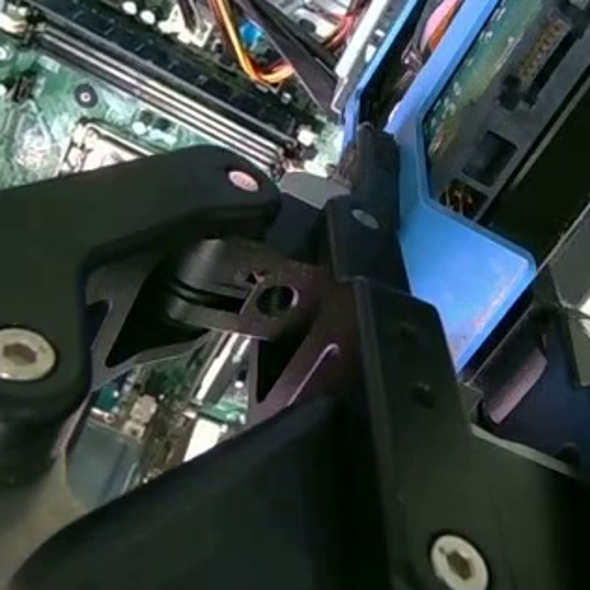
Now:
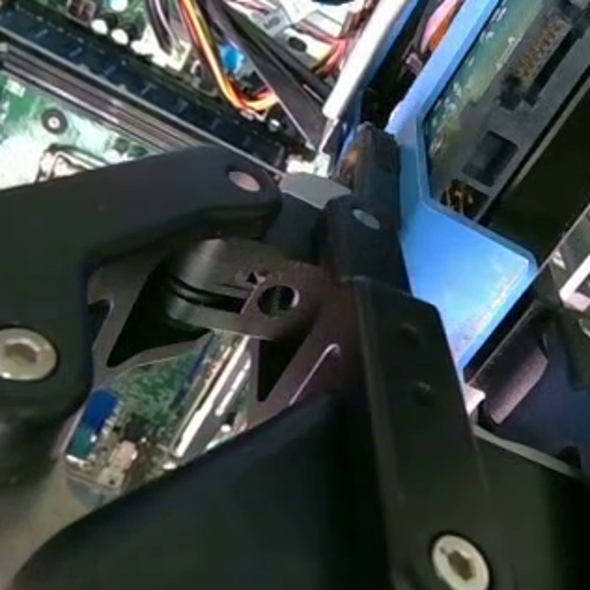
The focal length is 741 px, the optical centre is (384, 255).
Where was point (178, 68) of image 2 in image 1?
[200, 45]
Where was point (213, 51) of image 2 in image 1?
[234, 28]
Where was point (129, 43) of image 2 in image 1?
[156, 23]
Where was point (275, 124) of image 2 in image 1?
[287, 97]
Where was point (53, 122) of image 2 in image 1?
[84, 96]
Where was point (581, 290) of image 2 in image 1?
hidden
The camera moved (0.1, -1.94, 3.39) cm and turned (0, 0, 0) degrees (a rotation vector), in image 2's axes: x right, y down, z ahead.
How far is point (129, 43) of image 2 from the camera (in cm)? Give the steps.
Match in image 1: (156, 23)
Lens distortion: small
Without the rotation = (156, 23) rotated by (0, 0, 0) degrees = (156, 23)
Parallax in x = 156 - 129 = 27 px
Pixels from centre = 156 - 384 = -228 px
Depth = (focal length · move right - pixels from centre · move ahead) / parallax = (741 · 0.1 - (-228) · 3.39) / 27 = (74.1 - (-772.92)) / 27 = 847.02 / 27 = 31.4 cm
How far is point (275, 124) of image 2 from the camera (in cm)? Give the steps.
Match in image 1: (287, 97)
Lens distortion: small
Without the rotation = (287, 97) rotated by (0, 0, 0) degrees = (287, 97)
Parallax in y = 97 - 124 = -27 px
Pixels from centre = 97 - 255 = -158 px
Depth = (focal length · move down - pixels from centre · move ahead) / parallax = (741 · (-1.94) - (-158) · 3.39) / (-27) = (-1437.54 - (-535.62)) / (-27) = -901.92 / (-27) = 33.4 cm
